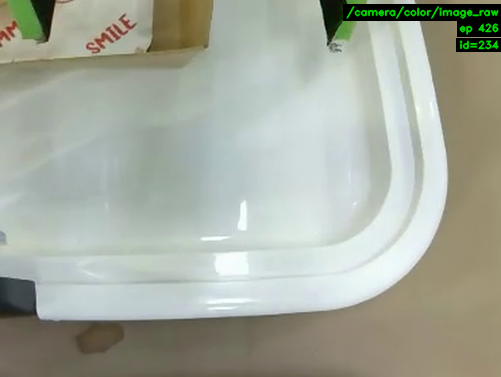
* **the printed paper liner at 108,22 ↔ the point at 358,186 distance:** 10.9 cm
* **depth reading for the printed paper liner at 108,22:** 17.1 cm
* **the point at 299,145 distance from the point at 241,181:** 2.4 cm
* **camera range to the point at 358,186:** 16.4 cm
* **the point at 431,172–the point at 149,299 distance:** 9.5 cm
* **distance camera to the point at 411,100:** 15.4 cm
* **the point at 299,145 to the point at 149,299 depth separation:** 3.4 cm
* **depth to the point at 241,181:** 16.5 cm
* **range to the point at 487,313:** 17.1 cm
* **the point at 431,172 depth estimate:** 15.0 cm
